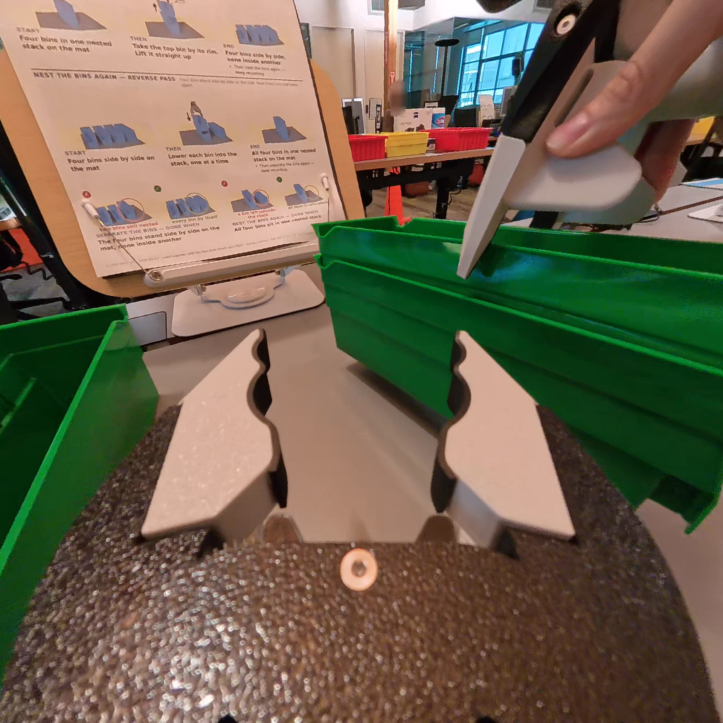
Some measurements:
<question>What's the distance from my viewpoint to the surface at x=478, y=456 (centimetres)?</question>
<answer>7</answer>
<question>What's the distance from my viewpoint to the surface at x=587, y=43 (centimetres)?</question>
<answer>12</answer>
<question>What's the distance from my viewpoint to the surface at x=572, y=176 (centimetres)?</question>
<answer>13</answer>
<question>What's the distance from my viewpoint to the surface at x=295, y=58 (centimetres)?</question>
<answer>37</answer>
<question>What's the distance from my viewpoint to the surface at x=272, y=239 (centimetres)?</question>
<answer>37</answer>
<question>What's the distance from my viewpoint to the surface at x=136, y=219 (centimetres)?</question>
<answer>32</answer>
